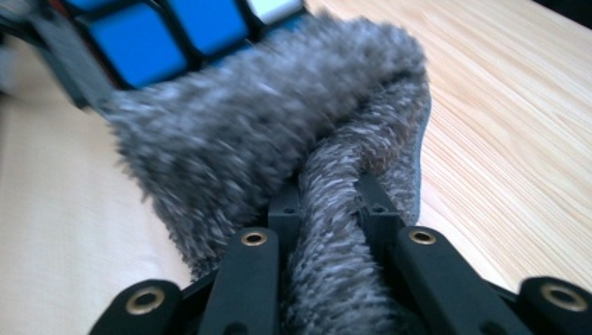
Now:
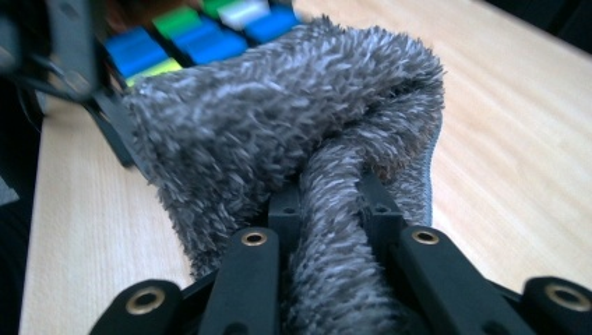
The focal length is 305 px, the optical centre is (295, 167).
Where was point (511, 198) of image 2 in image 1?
[504, 171]
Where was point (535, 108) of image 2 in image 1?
[529, 77]
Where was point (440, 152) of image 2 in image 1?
[432, 125]
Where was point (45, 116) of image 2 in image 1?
[9, 97]
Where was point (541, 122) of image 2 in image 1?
[535, 92]
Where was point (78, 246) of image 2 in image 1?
[42, 235]
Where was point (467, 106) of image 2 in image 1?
[458, 78]
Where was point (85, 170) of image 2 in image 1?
[50, 156]
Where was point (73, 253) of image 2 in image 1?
[35, 243]
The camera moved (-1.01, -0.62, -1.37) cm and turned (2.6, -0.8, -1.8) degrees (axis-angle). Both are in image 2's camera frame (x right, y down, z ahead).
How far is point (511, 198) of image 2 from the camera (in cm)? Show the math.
Same point in image 1: (504, 171)
Lens distortion: small
Without the rotation = (504, 171) rotated by (-2.6, 0.8, 1.8) degrees = (510, 192)
Shift in y = 192 − 198 = -6 px, too small to triangulate
Estimated depth ≈ 23.1 cm
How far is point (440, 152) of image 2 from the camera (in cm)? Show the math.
Same point in image 1: (432, 125)
Lens distortion: small
Without the rotation = (432, 125) rotated by (-2.6, 0.8, 1.8) degrees = (438, 143)
Shift in y = 143 − 152 = -9 px, too small to triangulate
Estimated depth ≈ 25.9 cm
